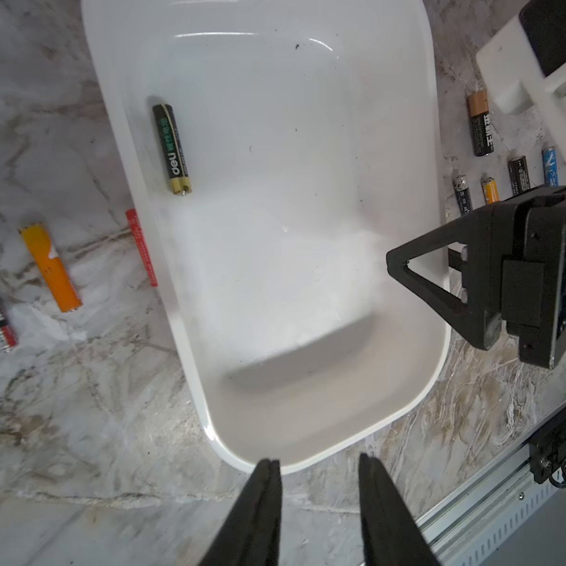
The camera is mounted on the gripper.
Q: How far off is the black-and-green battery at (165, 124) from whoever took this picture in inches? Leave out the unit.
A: 7.0
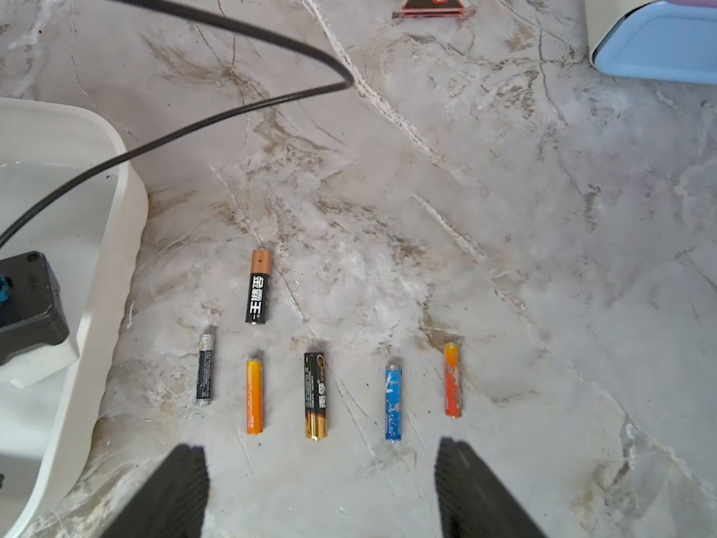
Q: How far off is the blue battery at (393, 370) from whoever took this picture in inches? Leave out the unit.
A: 11.2
